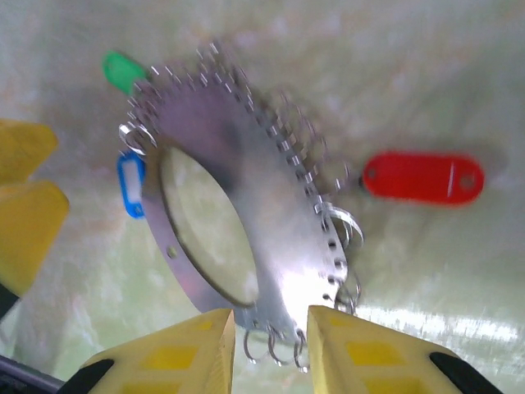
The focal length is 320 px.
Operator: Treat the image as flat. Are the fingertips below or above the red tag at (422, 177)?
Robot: below
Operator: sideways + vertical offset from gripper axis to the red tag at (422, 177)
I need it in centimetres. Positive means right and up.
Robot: [6.7, 2.2]
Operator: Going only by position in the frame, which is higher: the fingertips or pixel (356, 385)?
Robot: the fingertips
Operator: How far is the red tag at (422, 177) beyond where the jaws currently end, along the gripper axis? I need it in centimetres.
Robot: 6.1
